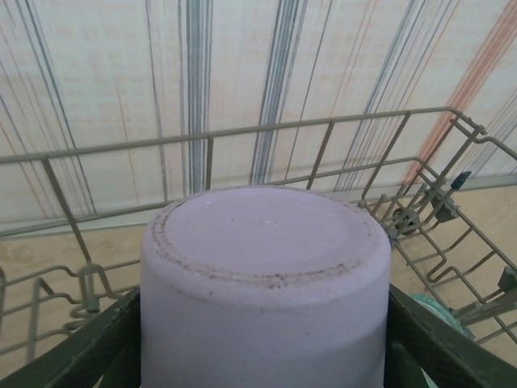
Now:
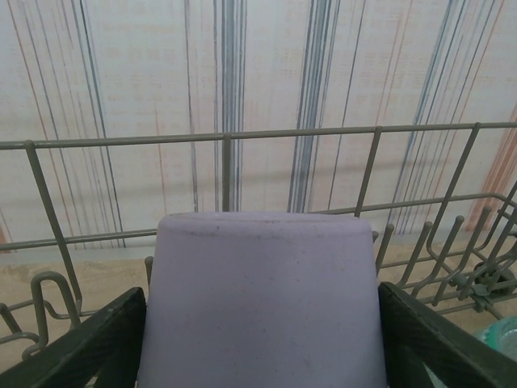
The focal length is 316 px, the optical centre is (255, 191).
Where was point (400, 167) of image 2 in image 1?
[353, 136]
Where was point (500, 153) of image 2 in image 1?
[439, 122]
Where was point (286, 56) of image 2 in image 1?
[254, 36]
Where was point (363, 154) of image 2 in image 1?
[322, 126]
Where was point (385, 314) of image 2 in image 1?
on the gripper
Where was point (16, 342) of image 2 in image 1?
[17, 320]
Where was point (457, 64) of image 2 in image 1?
[415, 46]
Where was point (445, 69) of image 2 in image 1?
[404, 51]
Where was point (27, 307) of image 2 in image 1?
[17, 287]
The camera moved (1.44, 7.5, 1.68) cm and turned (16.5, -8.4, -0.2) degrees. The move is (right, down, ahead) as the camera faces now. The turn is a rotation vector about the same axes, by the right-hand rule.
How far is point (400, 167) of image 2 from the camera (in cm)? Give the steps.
In image 1: (353, 136)
Lens distortion: small
Without the rotation = (353, 136) rotated by (-16.5, 8.4, 0.2) degrees = (406, 228)
Parallax in y = 228 - 167 = 61 px
Pixels from centre = 228 - 191 = 37 px
Depth = (focal length * move down - pixels from centre * move ahead) / parallax = (316 * 7.5 - 37 * 1.68) / 61 = (2370 - 62.16) / 61 = 2307.84 / 61 = 37.8 cm
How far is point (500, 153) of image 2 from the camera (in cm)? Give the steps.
In image 1: (439, 122)
Lens distortion: small
Without the rotation = (439, 122) rotated by (-16.5, 8.4, 0.2) degrees = (502, 213)
Parallax in y = 213 - 153 = 60 px
Pixels from centre = 213 - 191 = 22 px
Depth = (focal length * move down - pixels from centre * move ahead) / parallax = (316 * 7.5 - 22 * 1.68) / 60 = (2370 - 36.96) / 60 = 2333.04 / 60 = 38.9 cm
